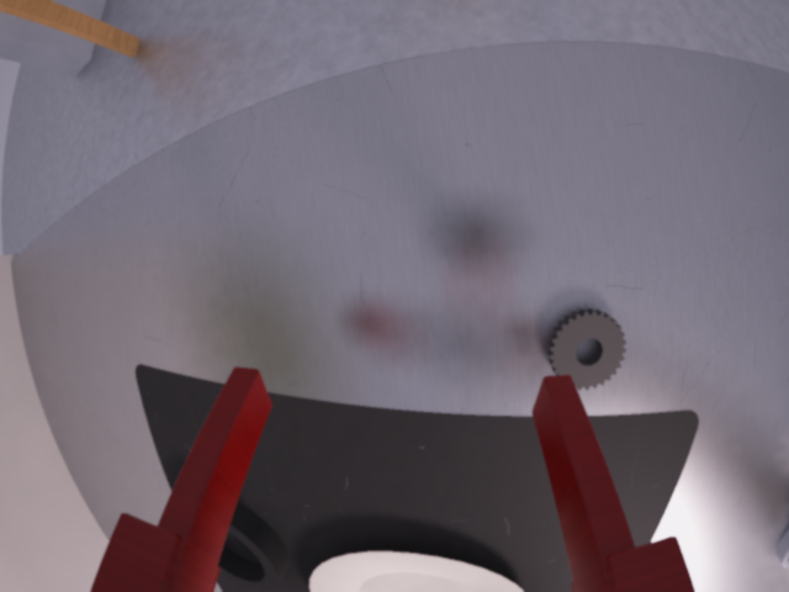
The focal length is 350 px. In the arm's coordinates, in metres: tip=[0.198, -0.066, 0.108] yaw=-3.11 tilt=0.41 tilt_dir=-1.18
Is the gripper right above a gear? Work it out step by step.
Gear: pixel (575, 334)
Going straight down, the gripper lands at: (421, 350)
Offset right in the image ≈ 0.074 m
Offset up in the image ≈ 0.014 m
Image right, in the arm's axes = (cos(yaw), sin(yaw)) = (cos(-3.11), sin(-3.11)) = (-1.000, -0.032)
Image up, in the arm's axes = (-sin(yaw), cos(yaw)) = (0.032, -1.000)
Move = offset right × image right + offset up × image up = 0.074 × (-1.000, -0.032) + 0.014 × (0.032, -1.000) = (-0.074, -0.016) m
Goal = tip + move = (0.198, -0.066) + (-0.074, -0.016) = (0.124, -0.082) m
Length of the move = √((-0.074)² + (-0.016)²) = 0.076 m
Lined up (within 0.02 m)? 0.076 ≥ 0.02, so no
